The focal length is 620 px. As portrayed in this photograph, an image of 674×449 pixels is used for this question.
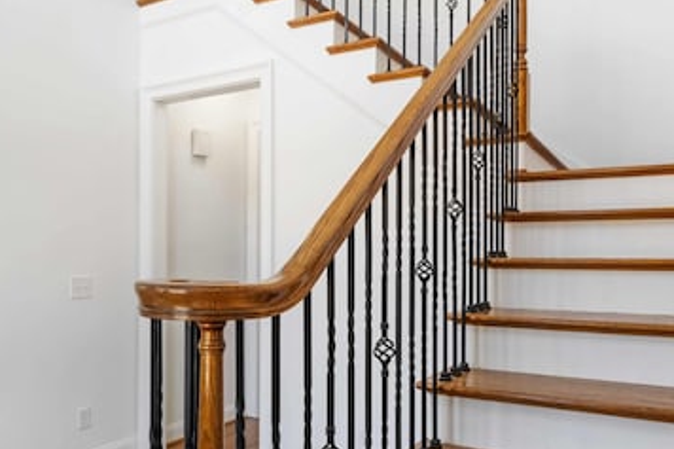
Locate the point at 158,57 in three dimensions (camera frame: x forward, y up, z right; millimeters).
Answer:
(3675, 980, -1051)

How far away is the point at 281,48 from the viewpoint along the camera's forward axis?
3.22 m

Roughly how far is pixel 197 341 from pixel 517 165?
2002 millimetres

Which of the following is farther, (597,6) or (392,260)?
(597,6)

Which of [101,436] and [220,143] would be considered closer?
[101,436]

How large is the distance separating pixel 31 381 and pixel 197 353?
253cm

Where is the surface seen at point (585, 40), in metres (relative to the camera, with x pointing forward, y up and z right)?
(3.81, 1.13, 1.53)

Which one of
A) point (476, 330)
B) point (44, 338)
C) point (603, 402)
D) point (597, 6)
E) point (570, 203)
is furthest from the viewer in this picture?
point (597, 6)

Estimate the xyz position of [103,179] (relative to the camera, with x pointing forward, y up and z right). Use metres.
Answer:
(3.51, 0.25, -1.31)

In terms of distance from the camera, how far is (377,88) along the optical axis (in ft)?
9.64

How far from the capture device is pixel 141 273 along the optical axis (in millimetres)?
3667

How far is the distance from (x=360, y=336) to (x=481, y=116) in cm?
126

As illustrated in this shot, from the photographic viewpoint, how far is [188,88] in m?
3.55

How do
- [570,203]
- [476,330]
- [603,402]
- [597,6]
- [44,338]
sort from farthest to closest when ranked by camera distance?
[597,6] > [44,338] > [570,203] > [476,330] > [603,402]

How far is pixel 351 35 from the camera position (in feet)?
11.8

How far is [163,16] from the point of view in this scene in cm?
365

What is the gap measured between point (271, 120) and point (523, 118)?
1253 mm

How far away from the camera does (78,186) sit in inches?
133

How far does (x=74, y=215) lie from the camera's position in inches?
132

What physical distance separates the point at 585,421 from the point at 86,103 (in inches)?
116

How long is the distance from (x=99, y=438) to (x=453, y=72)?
2.85 m

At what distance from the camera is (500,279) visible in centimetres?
218

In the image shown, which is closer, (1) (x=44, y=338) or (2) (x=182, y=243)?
(1) (x=44, y=338)
